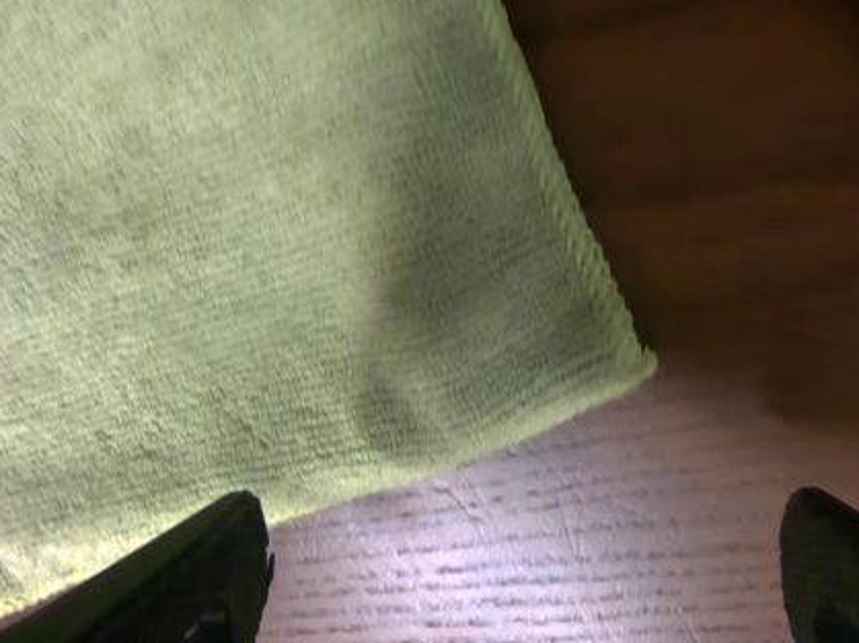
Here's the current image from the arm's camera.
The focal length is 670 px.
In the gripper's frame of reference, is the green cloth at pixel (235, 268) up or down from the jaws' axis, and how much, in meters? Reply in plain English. It's 0.025 m up in the gripper's frame.
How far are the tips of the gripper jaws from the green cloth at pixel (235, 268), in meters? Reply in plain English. My estimate: 0.073 m.
